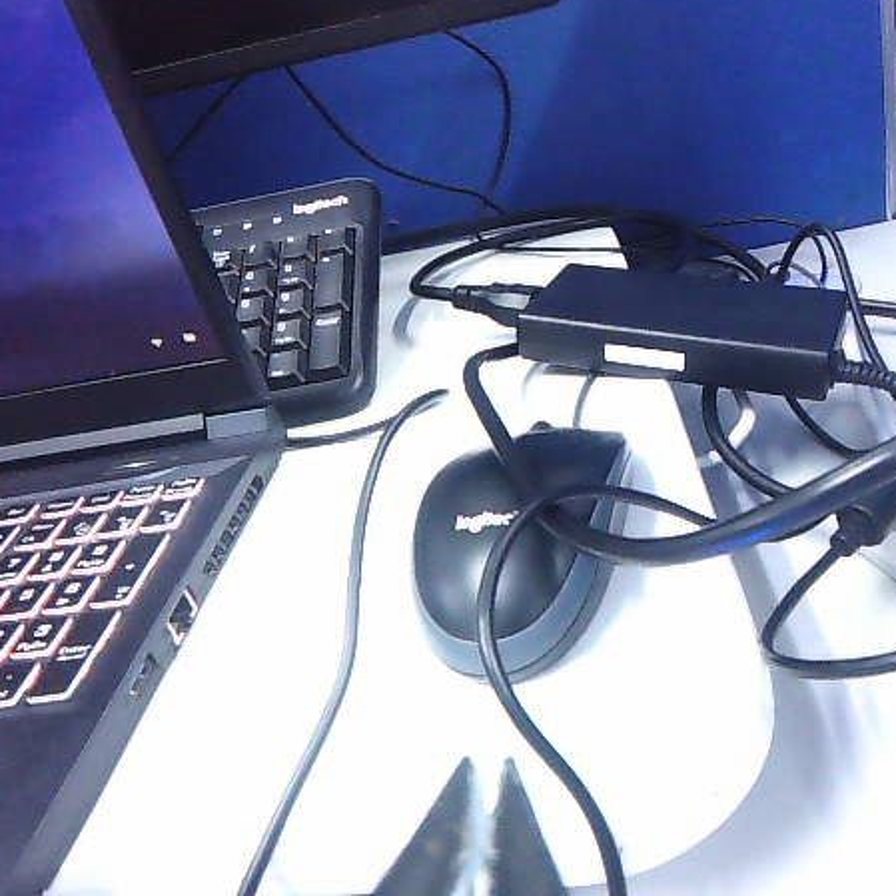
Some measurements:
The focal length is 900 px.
> distance from fingertips to the mouse @ (x=459, y=565)? Give it in mm. No need to be exact.
162mm
